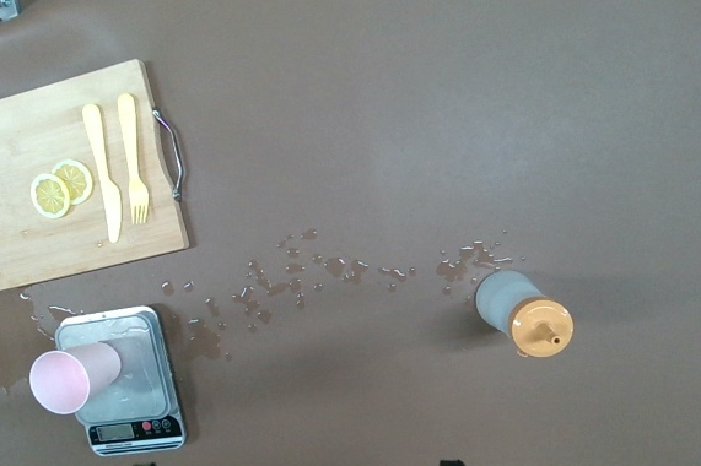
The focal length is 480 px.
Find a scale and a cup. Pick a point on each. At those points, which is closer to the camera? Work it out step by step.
Scale: at (134, 416), depth ≈ 63.7 cm
Cup: at (65, 378), depth ≈ 54.1 cm
Depths: 54.1 < 63.7
Closer to the camera: cup
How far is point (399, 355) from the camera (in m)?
0.610
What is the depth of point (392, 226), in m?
0.584
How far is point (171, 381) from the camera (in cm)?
63.7
